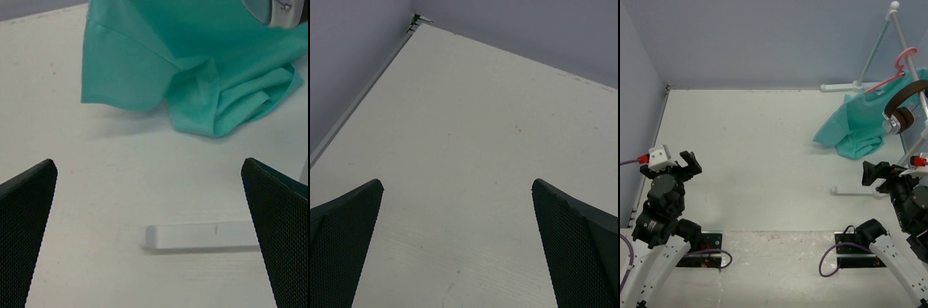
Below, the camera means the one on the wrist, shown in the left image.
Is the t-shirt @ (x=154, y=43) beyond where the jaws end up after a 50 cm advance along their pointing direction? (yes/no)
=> no
